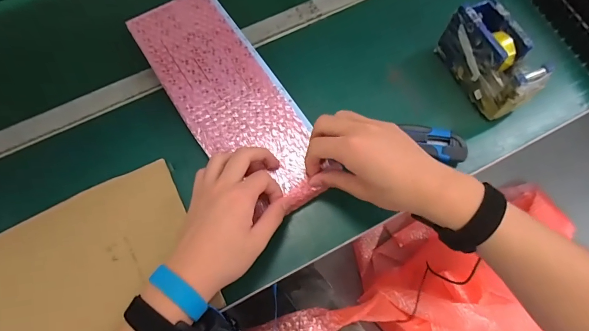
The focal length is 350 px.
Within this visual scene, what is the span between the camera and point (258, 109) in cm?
43.2

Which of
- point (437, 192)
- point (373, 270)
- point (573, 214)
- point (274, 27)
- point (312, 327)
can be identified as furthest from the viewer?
point (573, 214)

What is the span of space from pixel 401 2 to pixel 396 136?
0.280m

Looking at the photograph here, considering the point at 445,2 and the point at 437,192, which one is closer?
the point at 437,192

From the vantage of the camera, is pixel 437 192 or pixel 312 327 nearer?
pixel 437 192

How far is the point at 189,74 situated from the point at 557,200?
4.575 feet

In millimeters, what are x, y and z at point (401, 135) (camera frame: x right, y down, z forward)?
(110, -31, 358)

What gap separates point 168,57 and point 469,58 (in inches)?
15.29

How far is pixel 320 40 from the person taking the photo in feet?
1.677

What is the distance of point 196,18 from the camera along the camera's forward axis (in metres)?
0.490

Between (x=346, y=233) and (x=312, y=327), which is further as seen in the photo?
(x=312, y=327)

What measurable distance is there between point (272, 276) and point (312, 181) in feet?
0.384

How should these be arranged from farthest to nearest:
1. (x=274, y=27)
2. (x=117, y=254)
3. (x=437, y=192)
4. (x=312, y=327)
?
(x=274, y=27) > (x=312, y=327) > (x=117, y=254) > (x=437, y=192)

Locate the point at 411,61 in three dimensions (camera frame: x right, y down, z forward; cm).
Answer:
(16.4, -14.6, 49.2)

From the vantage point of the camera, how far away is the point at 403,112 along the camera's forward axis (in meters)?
0.487

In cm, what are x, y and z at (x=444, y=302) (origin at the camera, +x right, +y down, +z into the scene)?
(31.8, 29.2, 73.1)

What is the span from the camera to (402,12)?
0.517 metres

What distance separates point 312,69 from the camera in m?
0.506

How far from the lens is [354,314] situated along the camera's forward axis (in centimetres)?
50.9

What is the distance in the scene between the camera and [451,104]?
1.554 feet

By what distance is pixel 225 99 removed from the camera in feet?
1.440

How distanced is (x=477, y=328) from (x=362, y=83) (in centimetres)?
64.2

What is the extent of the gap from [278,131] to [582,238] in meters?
1.413
